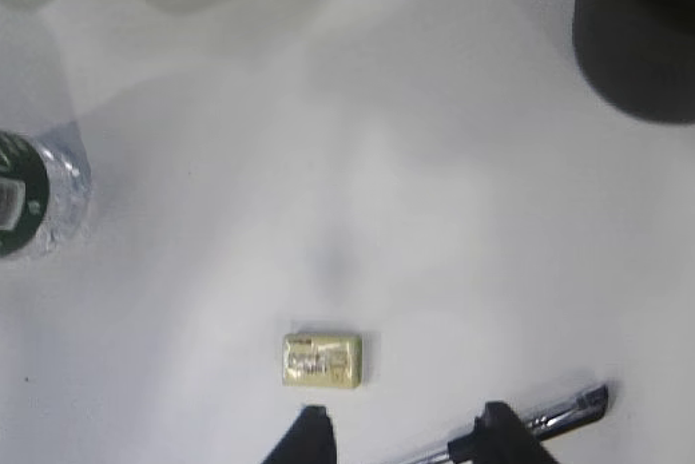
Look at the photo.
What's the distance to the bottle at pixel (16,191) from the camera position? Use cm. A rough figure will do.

26 centimeters

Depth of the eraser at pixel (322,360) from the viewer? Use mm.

287 millimeters

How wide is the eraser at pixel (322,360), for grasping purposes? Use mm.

24 millimeters

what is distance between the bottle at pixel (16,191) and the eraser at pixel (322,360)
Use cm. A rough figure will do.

14 centimeters

